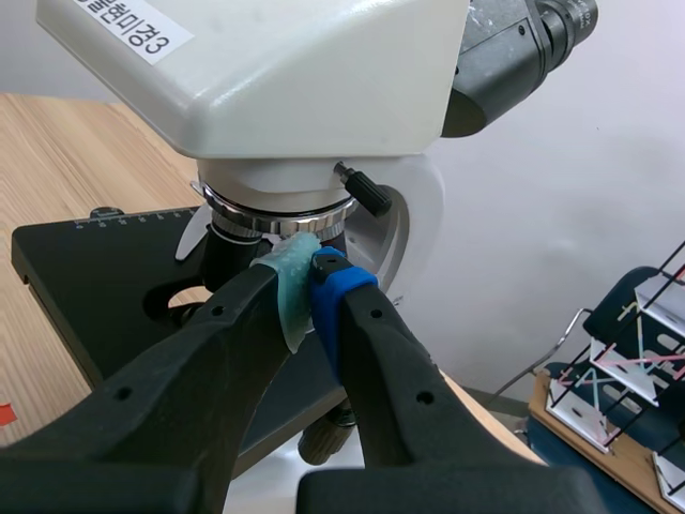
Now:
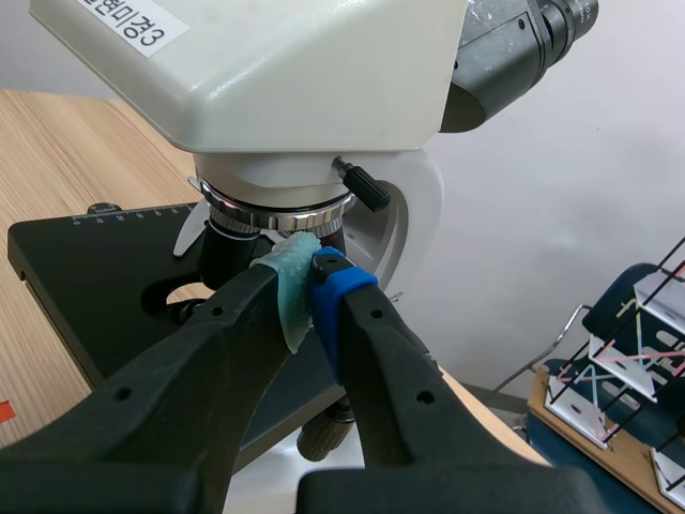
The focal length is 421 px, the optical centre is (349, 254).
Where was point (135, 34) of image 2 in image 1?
[140, 42]
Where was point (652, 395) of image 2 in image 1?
[653, 399]
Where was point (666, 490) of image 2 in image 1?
[668, 495]
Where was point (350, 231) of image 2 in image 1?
[352, 235]
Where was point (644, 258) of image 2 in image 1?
[645, 261]
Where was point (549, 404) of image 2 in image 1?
[550, 407]
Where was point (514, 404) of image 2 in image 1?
[515, 407]
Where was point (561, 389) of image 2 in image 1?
[562, 392]
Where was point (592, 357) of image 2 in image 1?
[593, 360]
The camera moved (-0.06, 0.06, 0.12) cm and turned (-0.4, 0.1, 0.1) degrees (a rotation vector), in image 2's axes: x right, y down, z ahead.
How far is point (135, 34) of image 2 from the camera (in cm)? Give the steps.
In image 1: (140, 42)
Lens distortion: small
With the camera's turn undone = (140, 42) rotated by (0.4, -0.1, -0.1) degrees = (138, 38)
Parallax in y = 38 - 34 = 4 px, too small to triangulate
Depth by eye ≈ 9.7 cm
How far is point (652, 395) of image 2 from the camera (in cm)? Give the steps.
In image 1: (653, 399)
Lens distortion: small
With the camera's turn undone = (653, 399) rotated by (0.4, -0.1, -0.1) degrees = (651, 395)
Parallax in x = 651 - 652 = -1 px, too small to triangulate
Depth by eye ≈ 92.4 cm
